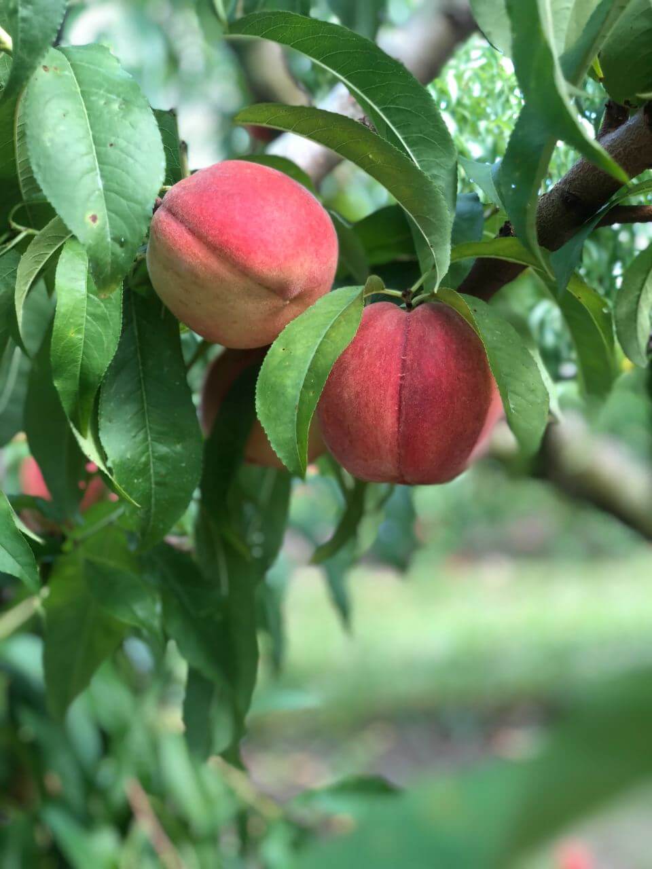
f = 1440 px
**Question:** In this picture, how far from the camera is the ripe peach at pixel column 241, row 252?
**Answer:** 52.5 cm

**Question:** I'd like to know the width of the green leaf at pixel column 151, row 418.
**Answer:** 3.7 cm

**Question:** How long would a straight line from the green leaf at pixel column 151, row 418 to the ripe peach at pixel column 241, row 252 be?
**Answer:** 7.8 cm

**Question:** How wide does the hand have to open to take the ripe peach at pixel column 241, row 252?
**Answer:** 7.0 cm

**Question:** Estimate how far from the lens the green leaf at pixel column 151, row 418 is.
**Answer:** 55.9 cm

